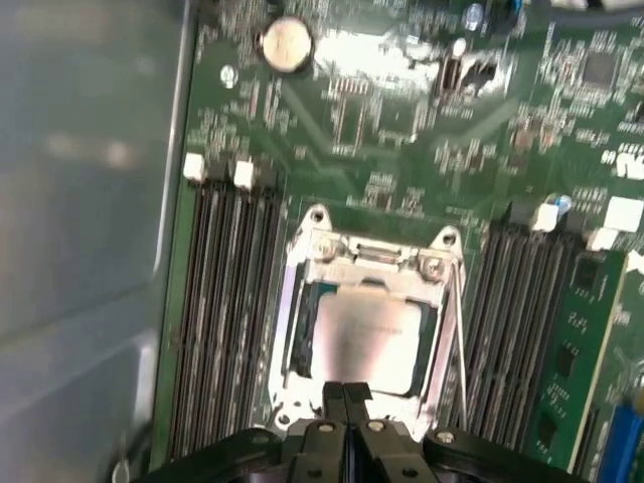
Of the spot at pixel (x=493, y=464) and the spot at pixel (x=146, y=107), which one is farther from the camera? Return JSON.
=> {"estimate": "spot at pixel (x=146, y=107)"}
Quick one: depth of the spot at pixel (x=620, y=84)? Report lengths in cm. Return JSON.
=> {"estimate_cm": 15.6}
So how far away from us is the spot at pixel (x=414, y=50) in this picture? Report lengths in cm. Return JSON.
=> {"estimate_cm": 16.2}
Estimate depth: the spot at pixel (x=353, y=113). Report lengths in cm. Return JSON.
=> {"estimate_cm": 16.7}
